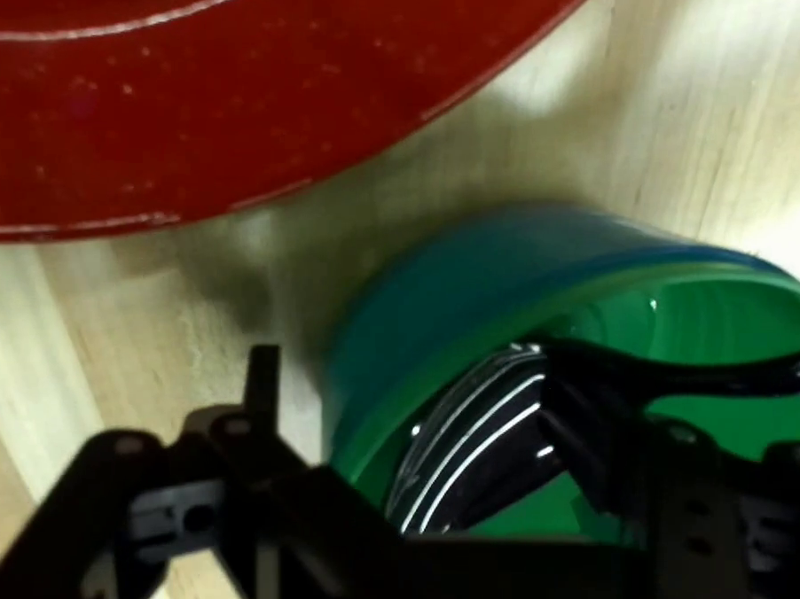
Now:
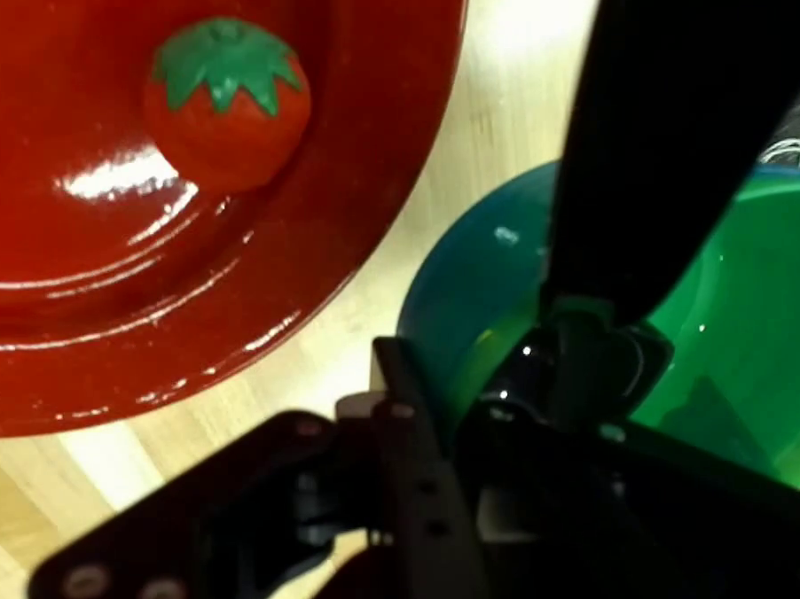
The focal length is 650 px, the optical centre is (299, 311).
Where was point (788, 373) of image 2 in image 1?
out of view
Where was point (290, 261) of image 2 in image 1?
out of view
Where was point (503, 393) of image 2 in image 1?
moved
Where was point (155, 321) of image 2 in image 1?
[146, 43]
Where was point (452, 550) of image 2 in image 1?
on the gripper
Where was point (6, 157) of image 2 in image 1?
out of view
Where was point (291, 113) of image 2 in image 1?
out of view
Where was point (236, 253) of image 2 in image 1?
out of view
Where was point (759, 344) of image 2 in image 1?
out of view
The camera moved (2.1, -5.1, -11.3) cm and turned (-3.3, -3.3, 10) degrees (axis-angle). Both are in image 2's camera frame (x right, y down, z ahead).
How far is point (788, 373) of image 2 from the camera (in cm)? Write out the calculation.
Match in image 1: out of view, so can't triangulate
Depth ≈ 16.3 cm
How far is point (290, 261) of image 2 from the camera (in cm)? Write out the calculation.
Match in image 1: out of view, so can't triangulate
Depth ≈ 21.7 cm
